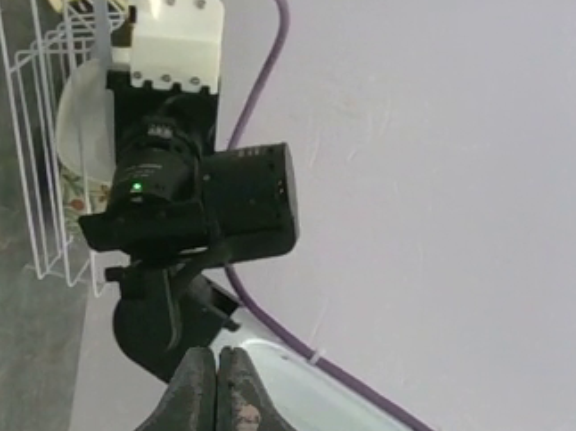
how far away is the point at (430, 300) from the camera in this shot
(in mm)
883 mm.
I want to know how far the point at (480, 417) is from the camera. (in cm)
85 cm.
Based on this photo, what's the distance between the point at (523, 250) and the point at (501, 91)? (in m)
0.19 m.
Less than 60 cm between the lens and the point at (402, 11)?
No.
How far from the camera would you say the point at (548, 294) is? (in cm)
87 cm.
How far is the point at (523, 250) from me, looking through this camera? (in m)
0.89 m.
